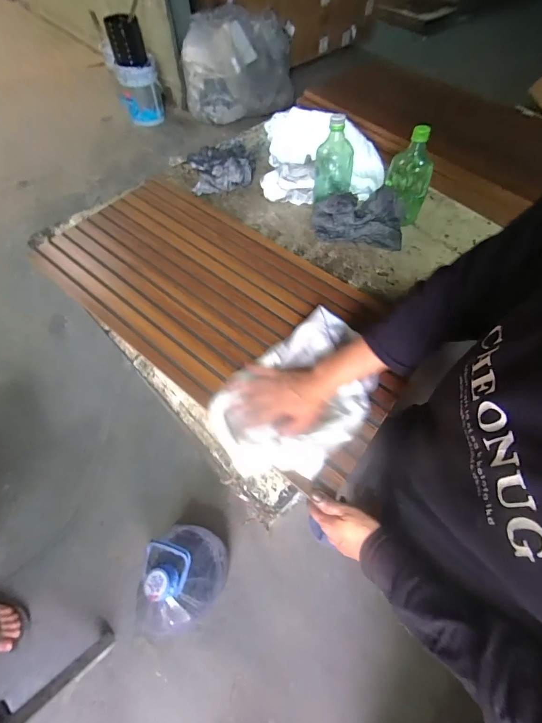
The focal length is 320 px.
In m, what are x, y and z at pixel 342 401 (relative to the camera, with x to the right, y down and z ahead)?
(0.114, 0.060, 0.521)

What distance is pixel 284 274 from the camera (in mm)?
652

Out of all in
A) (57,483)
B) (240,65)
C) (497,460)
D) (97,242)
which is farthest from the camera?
(240,65)

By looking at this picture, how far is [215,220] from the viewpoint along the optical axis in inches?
28.30

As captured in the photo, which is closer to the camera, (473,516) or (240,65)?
(473,516)

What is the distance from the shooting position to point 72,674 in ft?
2.992

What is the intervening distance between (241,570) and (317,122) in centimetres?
140.8

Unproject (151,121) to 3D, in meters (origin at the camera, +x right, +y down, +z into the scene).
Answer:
(-0.868, -1.754, 2.226)

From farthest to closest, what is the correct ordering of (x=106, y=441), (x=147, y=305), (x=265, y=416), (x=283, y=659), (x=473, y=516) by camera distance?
1. (x=106, y=441)
2. (x=283, y=659)
3. (x=147, y=305)
4. (x=265, y=416)
5. (x=473, y=516)

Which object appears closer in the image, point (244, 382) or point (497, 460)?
point (497, 460)

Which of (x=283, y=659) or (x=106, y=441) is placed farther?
(x=106, y=441)

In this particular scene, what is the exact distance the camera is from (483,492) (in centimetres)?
24.1

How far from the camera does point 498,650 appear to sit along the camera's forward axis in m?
0.292

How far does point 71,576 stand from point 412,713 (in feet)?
3.638

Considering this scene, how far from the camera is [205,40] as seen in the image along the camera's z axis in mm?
1920

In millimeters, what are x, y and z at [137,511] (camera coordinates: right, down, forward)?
(-498, 551, 1233)

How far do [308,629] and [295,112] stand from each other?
1.551 meters

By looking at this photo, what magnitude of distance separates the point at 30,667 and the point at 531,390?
1.509m

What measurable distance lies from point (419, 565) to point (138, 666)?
1.108 m

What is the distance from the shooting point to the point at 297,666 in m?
1.058

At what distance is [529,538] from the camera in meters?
0.201

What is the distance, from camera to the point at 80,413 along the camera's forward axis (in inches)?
57.02

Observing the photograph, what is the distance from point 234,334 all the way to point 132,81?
8.098 ft
